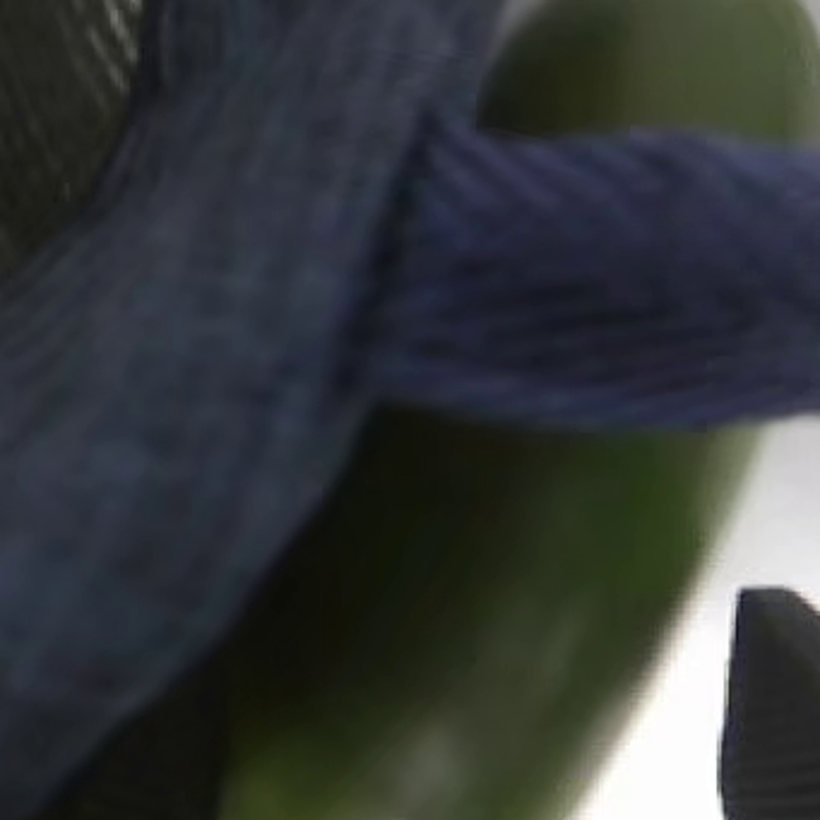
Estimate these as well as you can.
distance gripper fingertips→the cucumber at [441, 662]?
approximately 0.005 m
